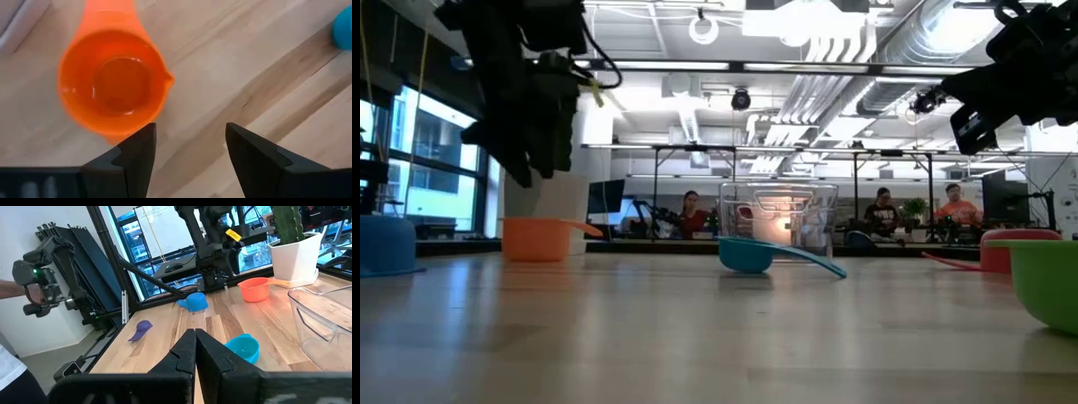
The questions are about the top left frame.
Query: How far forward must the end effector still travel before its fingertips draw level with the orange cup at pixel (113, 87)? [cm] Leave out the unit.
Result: 8.2
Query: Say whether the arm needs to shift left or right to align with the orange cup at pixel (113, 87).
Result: left
